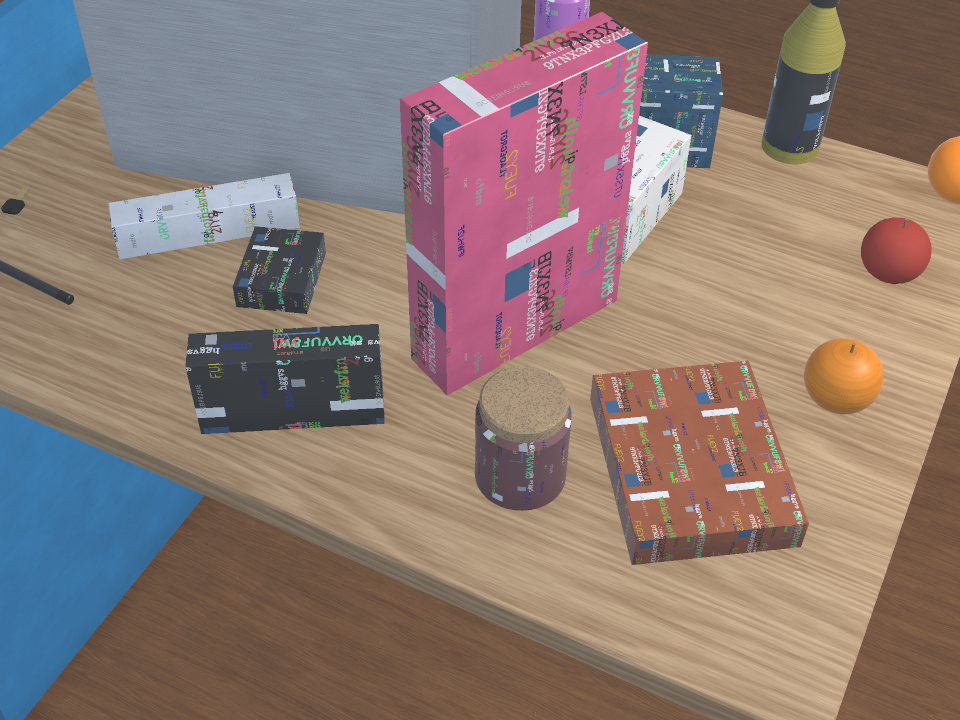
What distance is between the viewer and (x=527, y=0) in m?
3.252

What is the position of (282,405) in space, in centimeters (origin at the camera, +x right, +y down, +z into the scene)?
(-17.1, 3.9, 111.6)

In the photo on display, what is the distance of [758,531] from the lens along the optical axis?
1.034 metres

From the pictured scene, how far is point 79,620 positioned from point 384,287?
0.985m

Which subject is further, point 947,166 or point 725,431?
point 947,166

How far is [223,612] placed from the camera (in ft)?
6.694

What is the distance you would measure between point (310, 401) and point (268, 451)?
0.191ft

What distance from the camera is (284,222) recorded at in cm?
131.0

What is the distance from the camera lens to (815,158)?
1406 millimetres

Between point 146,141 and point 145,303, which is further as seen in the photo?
point 146,141

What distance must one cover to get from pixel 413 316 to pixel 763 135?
0.498m

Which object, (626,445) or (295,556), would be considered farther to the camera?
(295,556)

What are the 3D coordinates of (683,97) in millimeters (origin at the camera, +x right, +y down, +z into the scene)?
(209, -270, 1327)

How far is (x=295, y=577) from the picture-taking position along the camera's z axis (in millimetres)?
2086

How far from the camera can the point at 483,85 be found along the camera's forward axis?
39.20 inches

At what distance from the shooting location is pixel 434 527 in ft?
3.512

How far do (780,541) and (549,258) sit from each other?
31.2cm
